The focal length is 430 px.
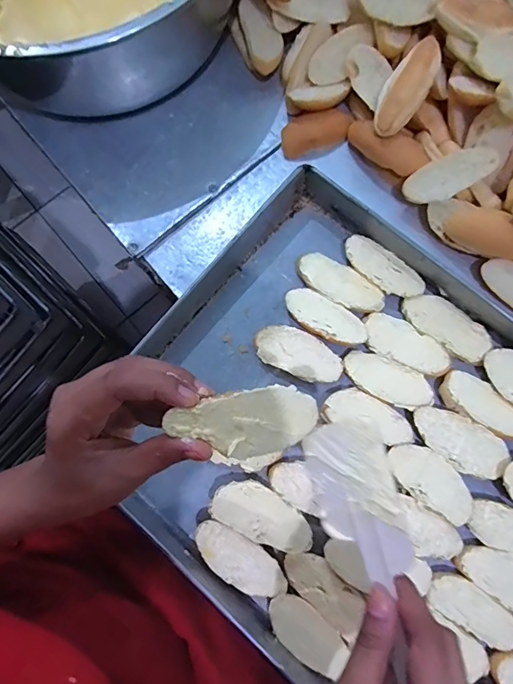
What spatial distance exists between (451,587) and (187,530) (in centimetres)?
24.4

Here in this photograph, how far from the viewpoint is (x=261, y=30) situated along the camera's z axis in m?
0.478

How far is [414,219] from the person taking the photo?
465mm

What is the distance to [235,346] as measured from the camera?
1.451ft

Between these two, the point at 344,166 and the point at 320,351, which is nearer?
the point at 320,351

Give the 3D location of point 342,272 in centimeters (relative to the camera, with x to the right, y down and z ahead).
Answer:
(8.8, -7.1, 43.9)

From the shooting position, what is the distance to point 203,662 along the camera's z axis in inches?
14.51

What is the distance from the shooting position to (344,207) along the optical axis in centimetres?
44.1

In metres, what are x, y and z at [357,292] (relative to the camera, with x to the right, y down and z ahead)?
(0.103, -0.051, 0.435)

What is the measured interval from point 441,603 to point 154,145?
548 mm

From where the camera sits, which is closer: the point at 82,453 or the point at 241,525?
the point at 82,453

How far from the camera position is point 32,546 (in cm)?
41.1

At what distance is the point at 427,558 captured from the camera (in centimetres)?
38.2

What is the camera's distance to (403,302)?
1.424 feet

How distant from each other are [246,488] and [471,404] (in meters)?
0.226

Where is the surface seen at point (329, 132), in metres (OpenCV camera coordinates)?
(0.082, -0.238, 0.482)

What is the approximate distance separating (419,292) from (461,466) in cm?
17.1

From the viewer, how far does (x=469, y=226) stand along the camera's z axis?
1.428 ft

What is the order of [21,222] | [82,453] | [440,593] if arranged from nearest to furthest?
1. [82,453]
2. [440,593]
3. [21,222]

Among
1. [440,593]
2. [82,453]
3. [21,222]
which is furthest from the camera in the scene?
[21,222]

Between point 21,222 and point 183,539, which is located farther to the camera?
point 21,222

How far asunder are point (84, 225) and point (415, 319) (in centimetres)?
97.3

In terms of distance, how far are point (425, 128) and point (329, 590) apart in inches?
18.43
